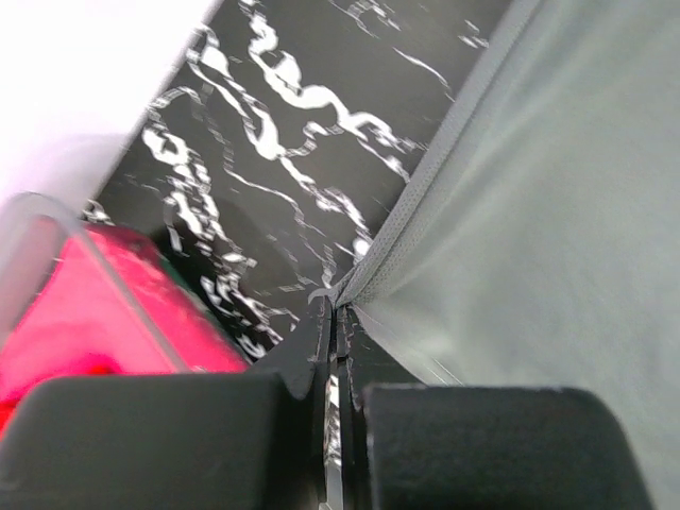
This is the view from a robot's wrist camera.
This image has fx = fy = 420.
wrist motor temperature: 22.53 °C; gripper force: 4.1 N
Q: Estimate the distance from the camera to the hem at pixel (425, 181). Give it in m.
A: About 0.251 m
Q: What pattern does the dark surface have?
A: It has a marble-like pattern of irregular white veins on black.
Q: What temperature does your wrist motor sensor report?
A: My wrist motor sensor reports 22.53 °C.
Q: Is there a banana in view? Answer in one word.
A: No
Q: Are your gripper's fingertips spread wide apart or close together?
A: My gripper's fingertips are close together, at the edge of the grey fabric.
